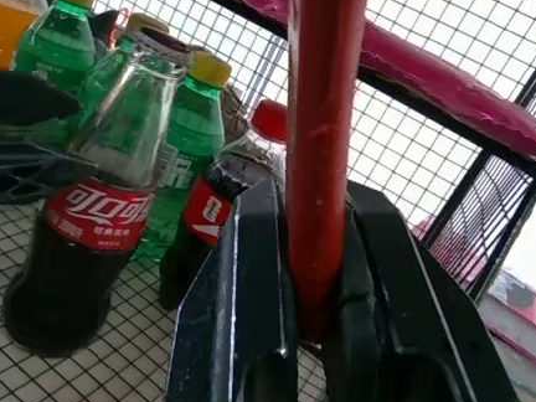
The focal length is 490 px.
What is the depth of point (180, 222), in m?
0.324
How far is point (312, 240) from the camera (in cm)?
6.4
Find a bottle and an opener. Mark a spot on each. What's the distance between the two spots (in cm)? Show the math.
Bottle: pixel (89, 237), depth ≈ 24.0 cm
Opener: pixel (326, 76), depth ≈ 5.8 cm
Difference across the image ≈ 10.4 cm
Depth difference = 24.0 − 5.8 = 18.2 cm
Total distance = √(difference across the image² + depth difference²) = √(10.4² + 18.2²) = 21.0 cm
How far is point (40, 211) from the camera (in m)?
0.244
